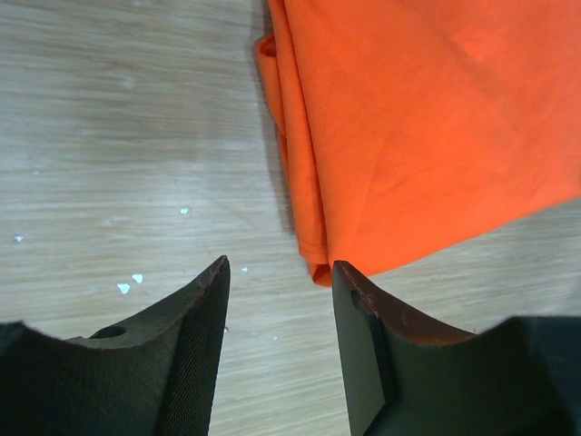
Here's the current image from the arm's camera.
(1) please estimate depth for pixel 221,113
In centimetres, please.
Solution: 18
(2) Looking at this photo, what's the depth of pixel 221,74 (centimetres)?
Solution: 17
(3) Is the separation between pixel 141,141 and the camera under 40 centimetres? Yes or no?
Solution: Yes.
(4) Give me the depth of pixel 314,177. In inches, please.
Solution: 8
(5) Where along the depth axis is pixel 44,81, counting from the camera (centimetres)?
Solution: 15
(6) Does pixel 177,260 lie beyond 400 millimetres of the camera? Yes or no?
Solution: No.
